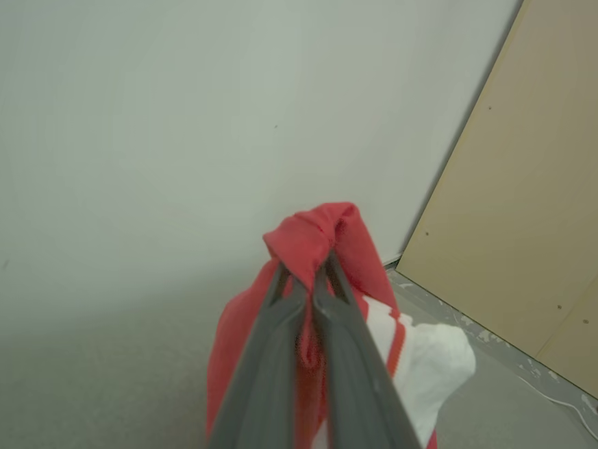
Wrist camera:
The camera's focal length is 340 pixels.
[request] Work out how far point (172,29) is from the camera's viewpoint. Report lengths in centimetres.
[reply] 43.1 cm
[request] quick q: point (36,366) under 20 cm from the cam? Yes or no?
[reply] No
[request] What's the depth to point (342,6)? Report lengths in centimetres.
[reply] 58.7 cm
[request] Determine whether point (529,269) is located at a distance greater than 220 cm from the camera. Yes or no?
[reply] No
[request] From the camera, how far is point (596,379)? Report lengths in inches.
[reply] 32.8 in
